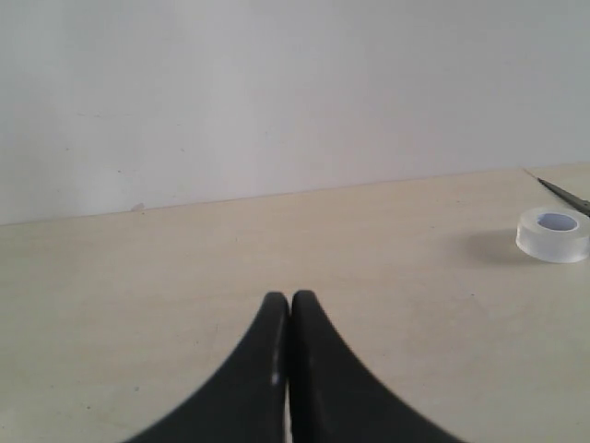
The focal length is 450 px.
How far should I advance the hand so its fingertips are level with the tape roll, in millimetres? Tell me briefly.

311mm more.

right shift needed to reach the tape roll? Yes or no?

Yes.

